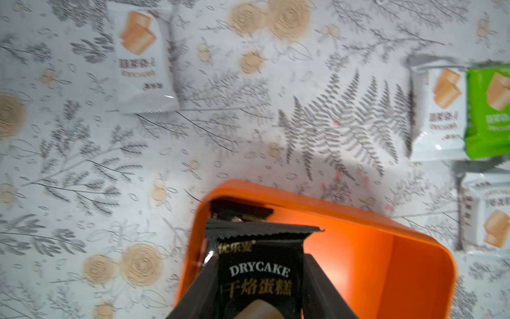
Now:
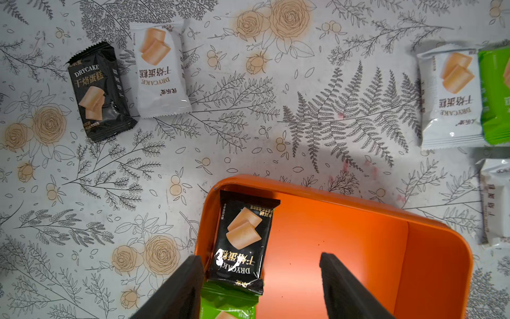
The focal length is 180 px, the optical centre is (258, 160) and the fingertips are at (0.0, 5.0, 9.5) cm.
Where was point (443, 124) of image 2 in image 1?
[432, 137]
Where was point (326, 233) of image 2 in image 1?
[317, 242]
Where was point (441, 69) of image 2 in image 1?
[433, 84]
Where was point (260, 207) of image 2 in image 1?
[252, 216]
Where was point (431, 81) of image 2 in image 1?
[423, 95]
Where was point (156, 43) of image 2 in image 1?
[140, 30]
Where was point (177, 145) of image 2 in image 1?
[162, 146]
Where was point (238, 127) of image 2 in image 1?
[230, 130]
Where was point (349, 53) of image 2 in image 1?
[346, 59]
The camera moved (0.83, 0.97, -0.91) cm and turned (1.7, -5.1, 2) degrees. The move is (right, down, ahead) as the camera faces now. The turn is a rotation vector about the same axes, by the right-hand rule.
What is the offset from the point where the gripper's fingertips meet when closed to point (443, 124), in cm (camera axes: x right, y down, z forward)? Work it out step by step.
Match in image 1: (432, 137)
Lens distortion: small
Without the rotation = (432, 137) rotated by (-1.7, 5.1, -2) degrees = (464, 134)
Shift in x = 464 − 443 = 21 px
Pixels from centre = 464 − 258 = 206 px
Depth = (focal length × move right − pixels from centre × move ahead) / shift = (180 × 0.83 − 206 × (-0.91)) / 21 = (149.4 − (-187.46)) / 21 = 336.86 / 21 = 16.0 cm
Right of the camera ≈ 16.5 cm
Down from the camera ≈ -3.0 cm
From the fingertips = (right, down, depth) − fingertips = (16.5, -3.0, 16.0) − (0.0, 5.0, 9.5) = (16.5, -8.0, 6.5) cm
Between the fingers? no
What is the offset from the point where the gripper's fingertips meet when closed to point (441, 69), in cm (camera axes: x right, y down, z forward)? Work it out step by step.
Match in image 1: (433, 84)
Lens distortion: small
Without the rotation = (433, 84) rotated by (-1.7, 5.1, -2) degrees = (461, 76)
Shift in x = 461 − 441 = 20 px
Pixels from centre = 461 − 258 = 203 px
Depth = (focal length × move right − pixels from centre × move ahead) / shift = (180 × 0.83 − 203 × (-0.91)) / 20 = (149.4 − (-184.73)) / 20 = 334.13 / 20 = 16.7 cm
Right of the camera ≈ 17.0 cm
Down from the camera ≈ -7.9 cm
From the fingertips = (right, down, depth) − fingertips = (17.0, -7.9, 16.7) − (0.0, 5.0, 9.5) = (17.0, -12.9, 7.2) cm
Between the fingers? no
